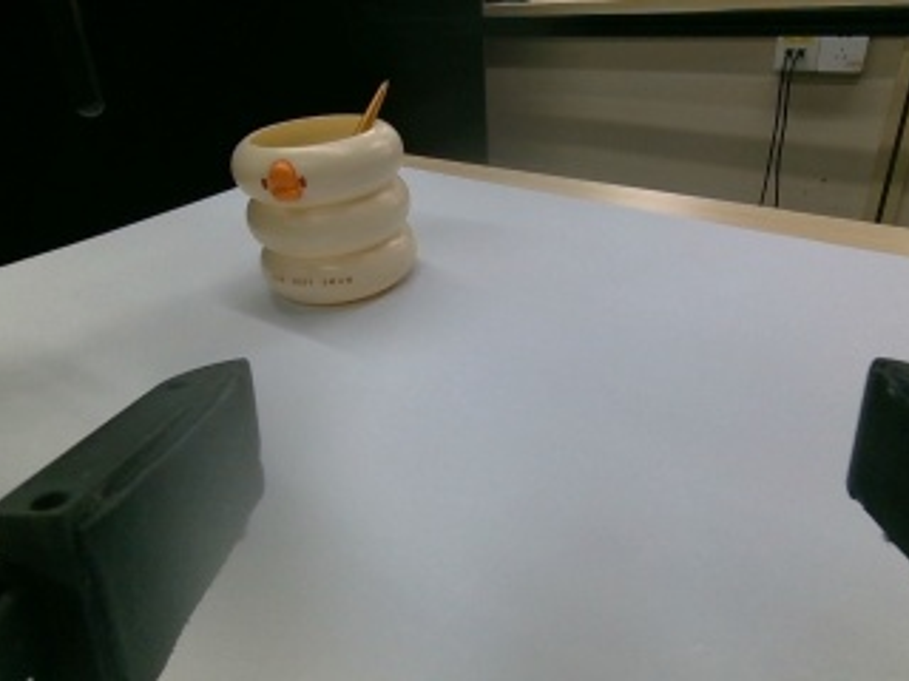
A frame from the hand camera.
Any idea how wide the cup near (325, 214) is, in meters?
0.098 m
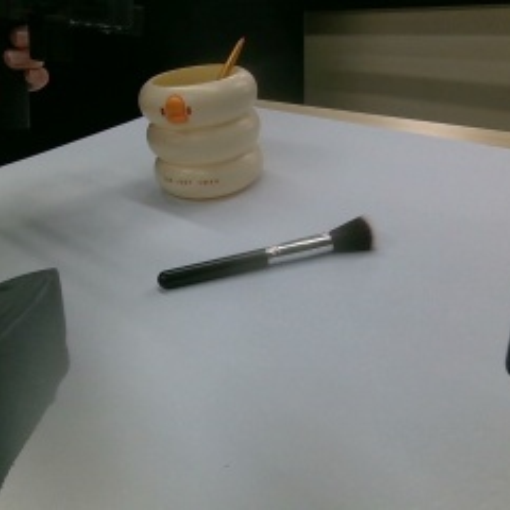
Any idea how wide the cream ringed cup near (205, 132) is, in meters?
0.097 m
